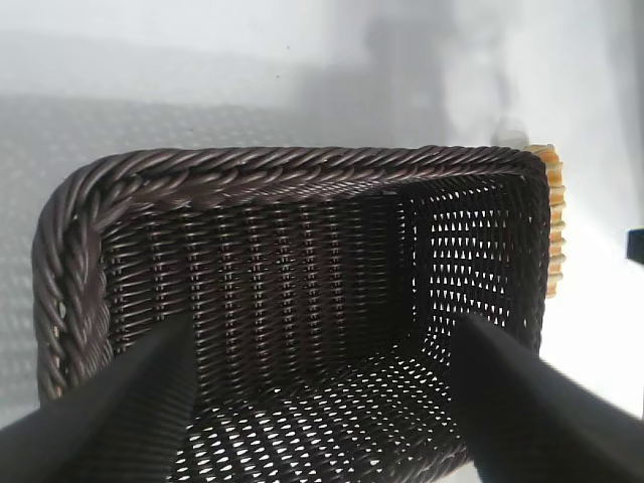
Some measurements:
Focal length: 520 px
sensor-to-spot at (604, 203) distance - 0.540 m
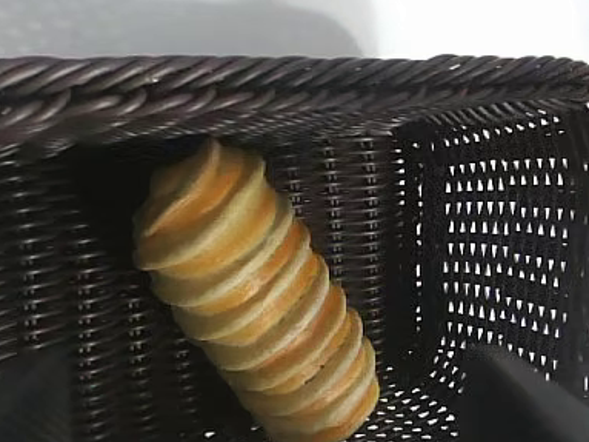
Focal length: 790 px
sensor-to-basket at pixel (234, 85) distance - 0.214 m
